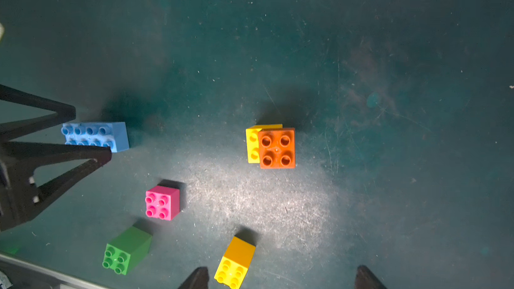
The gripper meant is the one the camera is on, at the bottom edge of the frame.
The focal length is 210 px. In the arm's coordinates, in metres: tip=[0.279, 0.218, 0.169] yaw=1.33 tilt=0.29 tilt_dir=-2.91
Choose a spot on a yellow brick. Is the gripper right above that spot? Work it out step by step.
Yellow brick: at (251, 144)
Going straight down, the gripper lands at: (293, 178)
Error right in the picture ≈ -0.039 m
Error up in the picture ≈ 0.042 m
Picture right, in the arm's axes = (cos(yaw), sin(yaw)) = (cos(1.33), sin(1.33)) = (0.238, 0.971)
Picture up, in the arm's axes = (-sin(yaw), cos(yaw)) = (-0.971, 0.238)
Move = error right × picture right + error up × picture up = -0.039 × (0.238, 0.971) + 0.042 × (-0.971, 0.238) = (-0.050, -0.028) m
Target = tip + move = (0.279, 0.218) + (-0.050, -0.028) = (0.229, 0.190) m
Distance to move = √((-0.050)² + (-0.028)²) = 0.057 m
Lined up (within 0.02 m)? 0.057 ≥ 0.02, so no
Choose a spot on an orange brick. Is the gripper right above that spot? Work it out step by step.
Orange brick: at (276, 148)
Going straight down, the gripper lands at: (293, 178)
Error right in the picture ≈ -0.012 m
Error up in the picture ≈ 0.042 m
Picture right, in the arm's axes = (cos(yaw), sin(yaw)) = (cos(1.33), sin(1.33)) = (0.238, 0.971)
Picture up, in the arm's axes = (-sin(yaw), cos(yaw)) = (-0.971, 0.238)
Move = error right × picture right + error up × picture up = -0.012 × (0.238, 0.971) + 0.042 × (-0.971, 0.238) = (-0.044, -0.002) m
Target = tip + move = (0.279, 0.218) + (-0.044, -0.002) = (0.235, 0.216) m
Distance to move = √((-0.044)² + (-0.002)²) = 0.044 m
Lined up (within 0.02 m)? 0.044 ≥ 0.02, so no
